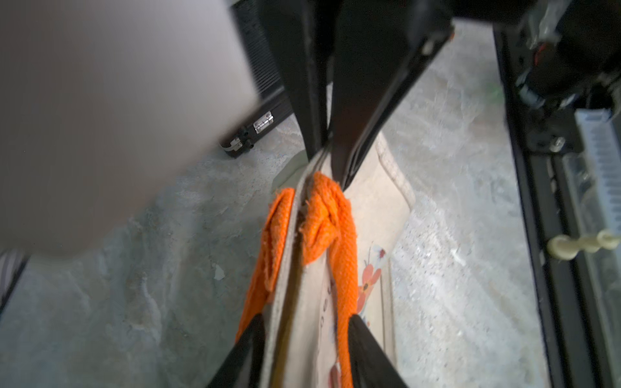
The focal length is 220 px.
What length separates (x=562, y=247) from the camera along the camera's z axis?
0.261m

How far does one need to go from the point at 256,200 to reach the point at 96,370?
286 millimetres

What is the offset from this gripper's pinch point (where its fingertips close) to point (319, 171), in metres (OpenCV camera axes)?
(0.005, -0.061, 0.001)

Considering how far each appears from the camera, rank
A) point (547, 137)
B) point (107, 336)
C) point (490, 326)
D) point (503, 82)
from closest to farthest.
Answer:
1. point (490, 326)
2. point (107, 336)
3. point (547, 137)
4. point (503, 82)

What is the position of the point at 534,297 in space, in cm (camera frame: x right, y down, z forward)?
(27.3, 11.3, 26.0)

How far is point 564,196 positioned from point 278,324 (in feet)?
1.359

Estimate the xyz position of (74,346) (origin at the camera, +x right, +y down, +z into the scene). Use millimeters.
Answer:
(-311, 187, 290)

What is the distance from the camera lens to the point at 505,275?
0.886 ft

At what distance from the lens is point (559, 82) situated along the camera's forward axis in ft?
1.003

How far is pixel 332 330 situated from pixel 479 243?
0.957ft

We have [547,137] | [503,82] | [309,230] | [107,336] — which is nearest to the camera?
[309,230]

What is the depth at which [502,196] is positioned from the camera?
11.81 inches

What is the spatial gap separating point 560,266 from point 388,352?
0.767ft

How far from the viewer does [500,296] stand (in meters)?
0.264

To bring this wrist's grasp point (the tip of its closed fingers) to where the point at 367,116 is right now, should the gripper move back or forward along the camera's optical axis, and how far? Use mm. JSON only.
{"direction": "back", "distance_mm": 21}

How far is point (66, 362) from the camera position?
0.284 metres

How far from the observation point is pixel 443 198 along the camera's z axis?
1.005ft

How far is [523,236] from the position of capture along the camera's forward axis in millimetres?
282

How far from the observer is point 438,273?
0.910 ft

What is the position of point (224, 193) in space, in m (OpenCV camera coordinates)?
(-0.128, -0.004, 0.338)

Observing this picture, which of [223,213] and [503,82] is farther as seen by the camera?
[503,82]

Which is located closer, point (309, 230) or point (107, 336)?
point (309, 230)

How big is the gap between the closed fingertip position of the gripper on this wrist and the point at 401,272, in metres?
0.227

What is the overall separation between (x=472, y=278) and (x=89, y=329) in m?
0.510

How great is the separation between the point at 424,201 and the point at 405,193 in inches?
6.39

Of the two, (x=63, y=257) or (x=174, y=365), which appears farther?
(x=63, y=257)

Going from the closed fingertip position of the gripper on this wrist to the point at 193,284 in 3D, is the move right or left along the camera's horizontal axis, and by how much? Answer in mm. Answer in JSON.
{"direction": "left", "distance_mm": 157}
